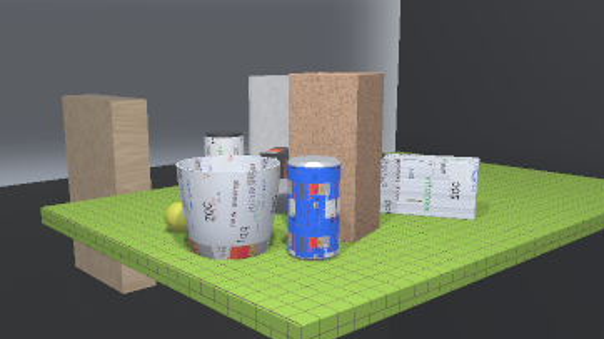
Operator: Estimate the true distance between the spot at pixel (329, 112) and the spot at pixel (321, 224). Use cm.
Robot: 15.9
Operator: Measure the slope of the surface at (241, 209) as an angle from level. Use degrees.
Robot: 82
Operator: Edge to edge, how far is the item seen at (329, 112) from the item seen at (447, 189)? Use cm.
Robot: 8.7
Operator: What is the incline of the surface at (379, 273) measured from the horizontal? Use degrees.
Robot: 0
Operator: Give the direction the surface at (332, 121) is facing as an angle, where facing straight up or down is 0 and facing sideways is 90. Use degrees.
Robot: 90
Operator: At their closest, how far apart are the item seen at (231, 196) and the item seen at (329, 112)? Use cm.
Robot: 3.8
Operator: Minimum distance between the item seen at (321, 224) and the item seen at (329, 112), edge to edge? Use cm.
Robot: 3.4
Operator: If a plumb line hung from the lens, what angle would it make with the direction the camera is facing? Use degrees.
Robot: 80
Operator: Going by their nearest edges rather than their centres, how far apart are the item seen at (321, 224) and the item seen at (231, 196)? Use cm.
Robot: 1.2
